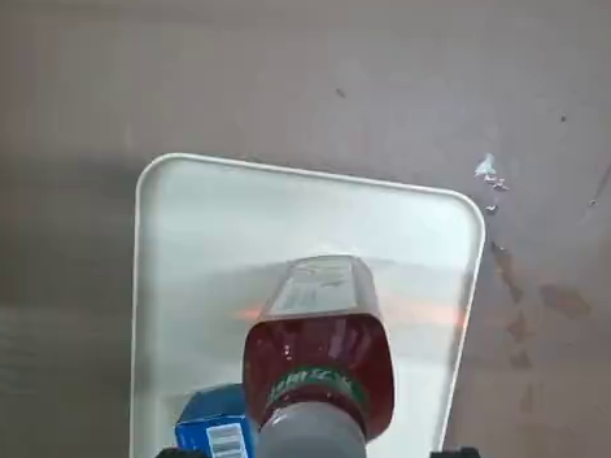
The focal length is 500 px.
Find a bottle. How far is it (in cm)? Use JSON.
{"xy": [318, 382], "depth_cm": 19.7}
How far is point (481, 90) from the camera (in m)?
0.368
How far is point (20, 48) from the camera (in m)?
0.355
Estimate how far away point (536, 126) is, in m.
0.375
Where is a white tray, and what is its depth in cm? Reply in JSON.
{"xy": [221, 223], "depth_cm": 38.8}
